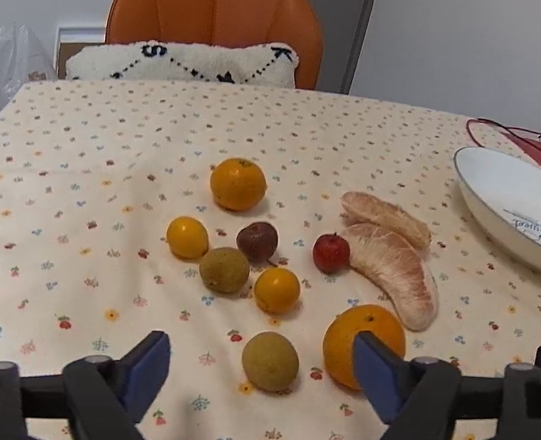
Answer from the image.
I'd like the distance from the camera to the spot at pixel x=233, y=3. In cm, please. About 90.0 cm from the camera.
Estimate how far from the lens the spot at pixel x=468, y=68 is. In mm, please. Depth: 1336 mm.
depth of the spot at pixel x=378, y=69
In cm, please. 186.8 cm from the camera.
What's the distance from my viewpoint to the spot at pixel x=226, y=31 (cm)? Approximately 92.2 cm.
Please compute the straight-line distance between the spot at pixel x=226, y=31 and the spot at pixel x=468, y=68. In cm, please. ~89.0 cm
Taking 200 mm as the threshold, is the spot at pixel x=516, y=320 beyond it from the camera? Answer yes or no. Yes
